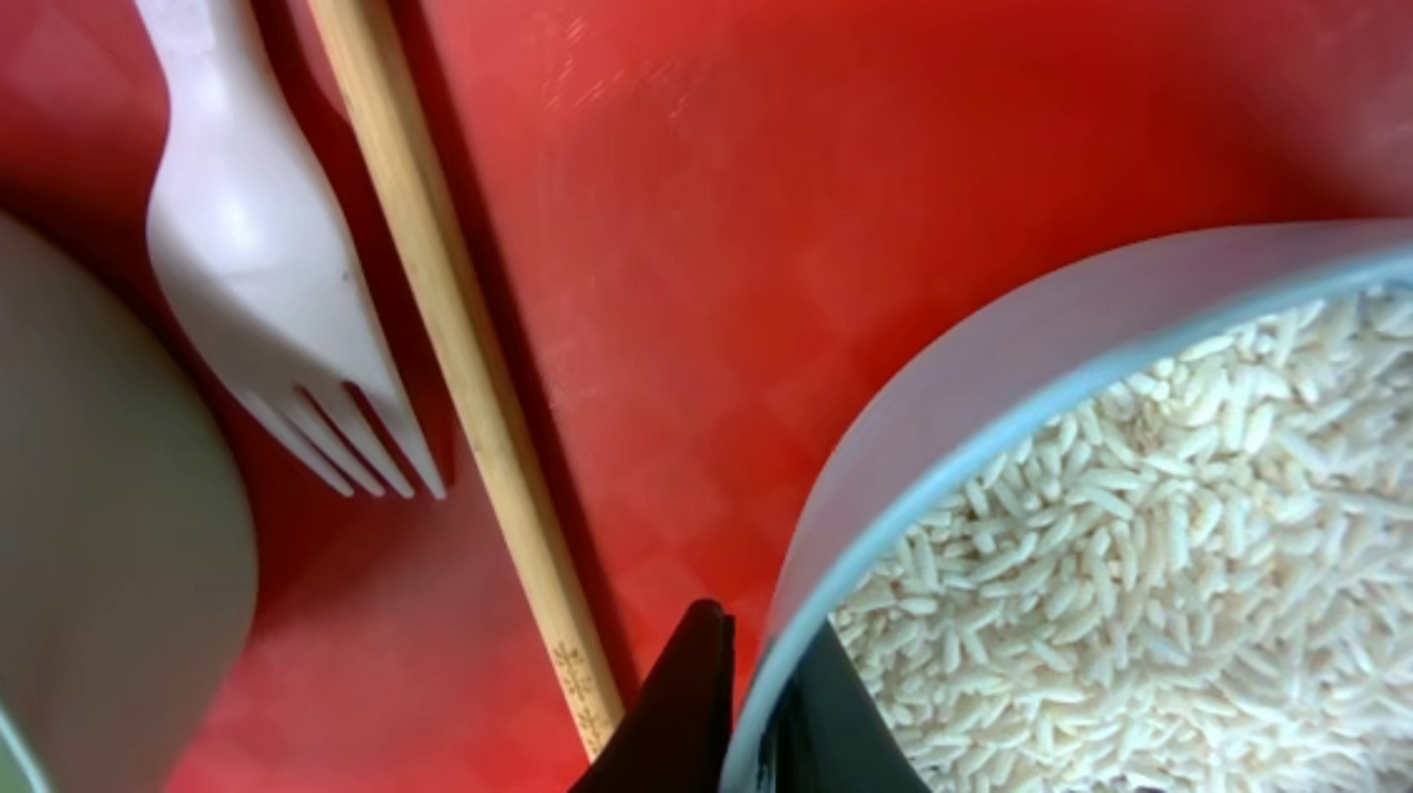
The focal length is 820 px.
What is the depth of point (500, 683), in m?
0.129
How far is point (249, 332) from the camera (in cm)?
9.7
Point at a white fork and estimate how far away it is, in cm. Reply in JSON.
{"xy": [257, 267], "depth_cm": 9.3}
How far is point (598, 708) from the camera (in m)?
0.123
